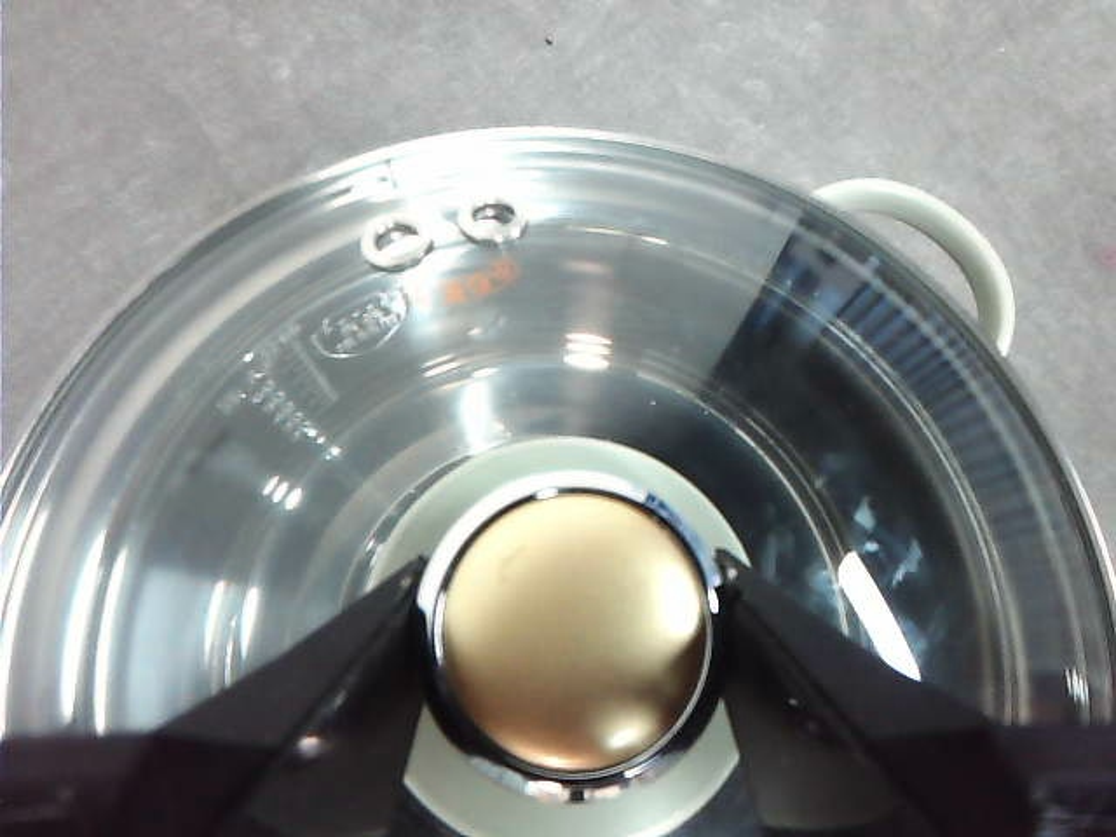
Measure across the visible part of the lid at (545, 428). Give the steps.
True size ≈ 23.2 cm
Edge pixels: (30, 435), (1034, 422)
Size in pixels = √((1034 - 30)² + (435 - 422)²) = 1004 px
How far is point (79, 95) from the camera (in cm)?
36.8
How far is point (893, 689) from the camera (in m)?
0.109
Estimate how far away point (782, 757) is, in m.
0.126
